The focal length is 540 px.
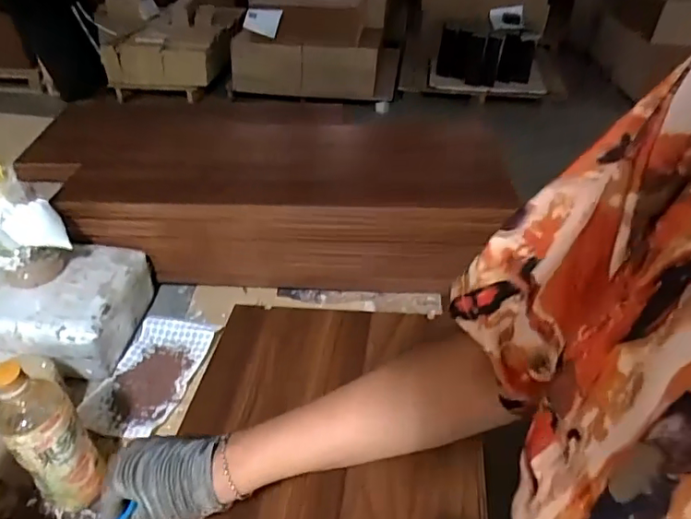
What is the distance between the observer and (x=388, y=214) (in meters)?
0.822

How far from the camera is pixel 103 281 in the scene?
2.643 ft

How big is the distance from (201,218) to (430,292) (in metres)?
0.392

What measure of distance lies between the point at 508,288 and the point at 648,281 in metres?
0.147

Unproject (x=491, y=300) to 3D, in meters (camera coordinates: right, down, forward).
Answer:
(0.100, 0.029, 0.382)

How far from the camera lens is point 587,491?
0.238 m

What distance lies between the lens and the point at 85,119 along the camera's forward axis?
1.549 meters

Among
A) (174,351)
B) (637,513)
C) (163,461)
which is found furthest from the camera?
(174,351)

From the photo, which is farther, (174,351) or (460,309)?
(174,351)

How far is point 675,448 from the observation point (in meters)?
0.206

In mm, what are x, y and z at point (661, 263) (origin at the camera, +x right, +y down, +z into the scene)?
(128, 2, 231)

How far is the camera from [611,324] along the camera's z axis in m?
0.249

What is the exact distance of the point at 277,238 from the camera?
0.862 metres

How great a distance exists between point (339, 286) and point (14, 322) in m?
0.499

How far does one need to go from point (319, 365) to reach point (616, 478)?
0.473 meters

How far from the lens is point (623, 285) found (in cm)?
24.3

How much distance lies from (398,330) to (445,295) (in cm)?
17.6

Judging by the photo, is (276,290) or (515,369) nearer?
(515,369)

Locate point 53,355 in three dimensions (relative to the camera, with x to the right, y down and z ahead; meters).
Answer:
(-0.421, 0.138, 0.730)

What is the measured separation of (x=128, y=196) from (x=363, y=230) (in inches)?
16.29

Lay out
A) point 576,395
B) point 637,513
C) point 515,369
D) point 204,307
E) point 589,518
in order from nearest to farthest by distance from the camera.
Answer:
point 637,513, point 589,518, point 576,395, point 515,369, point 204,307

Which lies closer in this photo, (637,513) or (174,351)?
(637,513)

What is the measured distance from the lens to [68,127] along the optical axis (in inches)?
56.76
